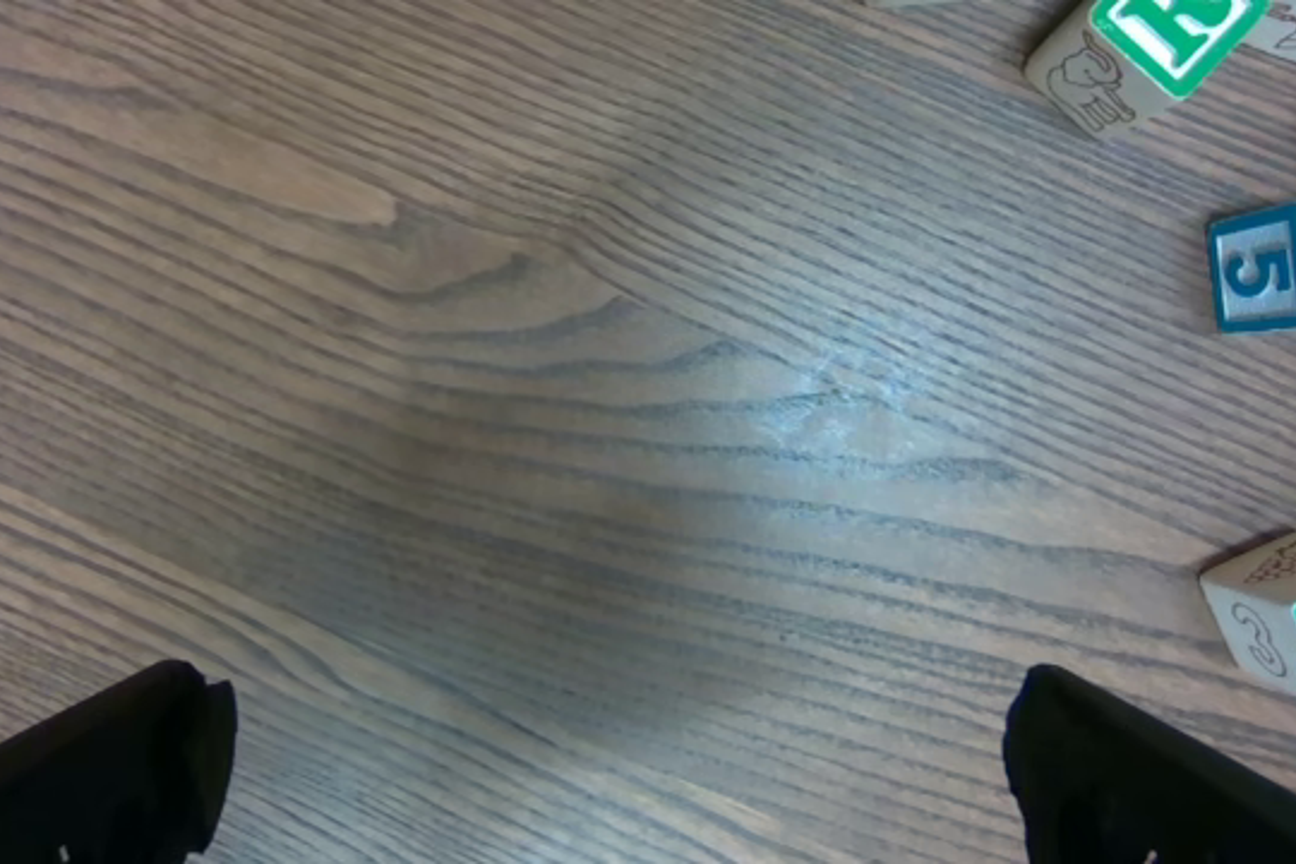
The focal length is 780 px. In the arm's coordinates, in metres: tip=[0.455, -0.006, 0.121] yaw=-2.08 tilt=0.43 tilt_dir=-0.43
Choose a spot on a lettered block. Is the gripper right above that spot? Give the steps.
Lettered block: at (1278, 591)
Where the gripper would land: (603, 541)
Gap right in the image: about 0.168 m
Gap up in the image: about -0.006 m
Image right, in the arm's axes = (cos(yaw), sin(yaw)) = (cos(-2.08), sin(-2.08)) = (-0.487, -0.873)
Image up, in the arm's axes = (-sin(yaw), cos(yaw)) = (0.873, -0.487)
Move = gap right * image right + gap up * image up = 0.168 * (-0.487, -0.873) + (-0.006) * (0.873, -0.487) = (-0.087, -0.144) m
Goal = tip + move = (0.455, -0.006) + (-0.087, -0.144) = (0.368, -0.150) m
Distance to move = sqrt((-0.087)^2 + (-0.144)^2) = 0.168 m
Lined up (within 0.02 m)? 0.168 >= 0.02, so no
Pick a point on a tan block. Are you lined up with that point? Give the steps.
Tan block: at (1102, 92)
Where the gripper would land: (603, 541)
Gap right in the image: about 0.123 m
Gap up in the image: about 0.118 m
Image right, in the arm's axes = (cos(yaw), sin(yaw)) = (cos(-2.08), sin(-2.08)) = (-0.487, -0.873)
Image up, in the arm's axes = (-sin(yaw), cos(yaw)) = (0.873, -0.487)
Move = gap right * image right + gap up * image up = 0.123 * (-0.487, -0.873) + 0.118 * (0.873, -0.487) = (0.043, -0.165) m
Goal = tip + move = (0.455, -0.006) + (0.043, -0.165) = (0.498, -0.171) m
Distance to move = sqrt(0.043^2 + (-0.165)^2) = 0.171 m
Lined up (within 0.02 m)? 0.171 >= 0.02, so no
